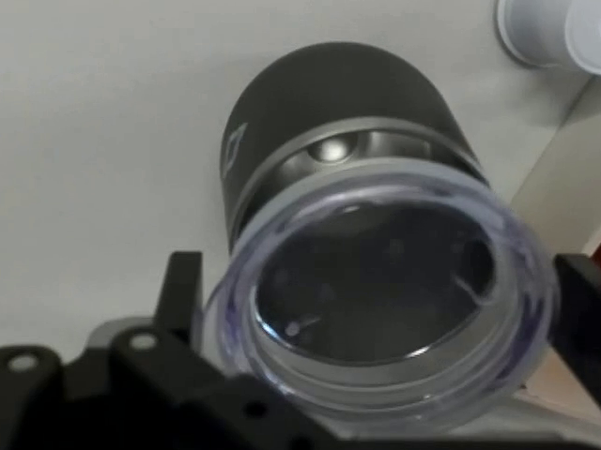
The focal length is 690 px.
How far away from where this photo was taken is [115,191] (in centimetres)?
30.8

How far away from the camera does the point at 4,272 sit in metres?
0.324

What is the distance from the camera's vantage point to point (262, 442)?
8.6 cm

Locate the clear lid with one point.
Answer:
[377, 294]

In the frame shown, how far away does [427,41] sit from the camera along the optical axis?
0.943 feet

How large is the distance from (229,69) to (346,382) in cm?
15.6

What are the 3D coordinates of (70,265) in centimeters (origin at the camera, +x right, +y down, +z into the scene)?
(-11.1, 2.0, 32.4)

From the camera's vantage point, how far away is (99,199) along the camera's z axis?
30.9 cm

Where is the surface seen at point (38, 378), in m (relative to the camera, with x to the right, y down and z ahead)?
(-0.040, 0.023, 0.102)

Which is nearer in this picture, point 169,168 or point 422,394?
point 422,394

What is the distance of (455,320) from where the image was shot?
0.178 metres

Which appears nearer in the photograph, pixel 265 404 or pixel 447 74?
pixel 265 404

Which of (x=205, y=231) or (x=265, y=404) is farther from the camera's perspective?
(x=205, y=231)

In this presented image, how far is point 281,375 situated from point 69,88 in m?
0.174

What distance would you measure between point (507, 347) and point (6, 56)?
0.224m

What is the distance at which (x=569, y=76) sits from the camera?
300 millimetres

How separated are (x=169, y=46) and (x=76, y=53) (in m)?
0.039

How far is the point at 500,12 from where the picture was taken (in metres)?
0.280
